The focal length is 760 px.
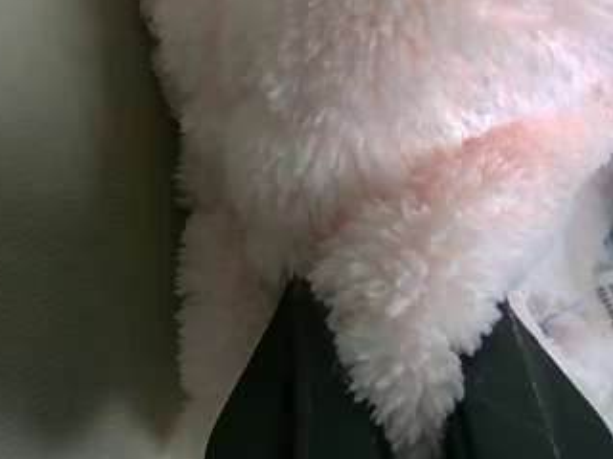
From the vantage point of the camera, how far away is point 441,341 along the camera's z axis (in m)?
0.066

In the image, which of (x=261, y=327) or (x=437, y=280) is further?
(x=261, y=327)

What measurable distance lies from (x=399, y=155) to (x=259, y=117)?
0.051ft

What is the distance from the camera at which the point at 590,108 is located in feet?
0.254

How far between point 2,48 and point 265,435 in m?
0.048

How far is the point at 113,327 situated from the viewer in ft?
0.301

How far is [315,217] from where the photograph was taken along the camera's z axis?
0.073 meters

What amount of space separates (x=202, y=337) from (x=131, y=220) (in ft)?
0.057

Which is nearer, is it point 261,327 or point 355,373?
point 355,373

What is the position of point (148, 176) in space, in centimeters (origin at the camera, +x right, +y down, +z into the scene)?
(-2.0, -0.7, 9.5)

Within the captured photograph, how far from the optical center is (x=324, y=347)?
0.066 meters

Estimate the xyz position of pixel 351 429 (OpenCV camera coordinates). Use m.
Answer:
(0.004, 0.016, 0.063)

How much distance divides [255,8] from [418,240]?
0.029 meters

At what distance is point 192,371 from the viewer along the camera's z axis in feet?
0.328

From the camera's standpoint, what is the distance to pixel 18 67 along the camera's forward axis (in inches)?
3.13

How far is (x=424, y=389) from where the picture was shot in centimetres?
6.5

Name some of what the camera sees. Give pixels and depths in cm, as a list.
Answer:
- towel (443, 27): 6.8 cm
